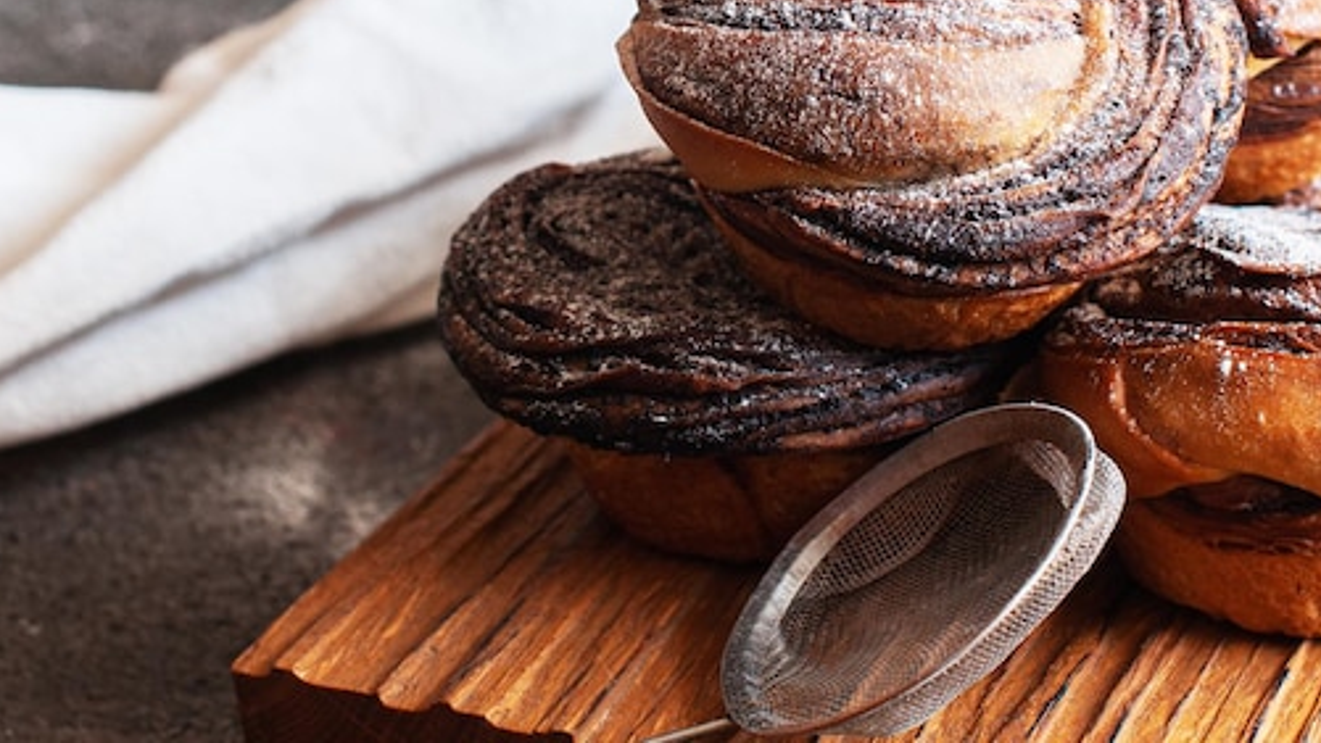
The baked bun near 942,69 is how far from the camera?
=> Approximately 17.4 inches.
